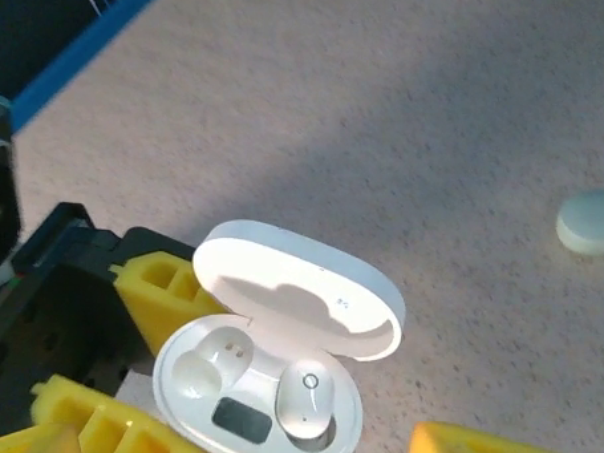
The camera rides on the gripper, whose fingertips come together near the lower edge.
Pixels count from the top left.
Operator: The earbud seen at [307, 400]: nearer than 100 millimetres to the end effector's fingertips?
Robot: Yes.
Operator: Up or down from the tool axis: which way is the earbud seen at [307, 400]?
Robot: Down.
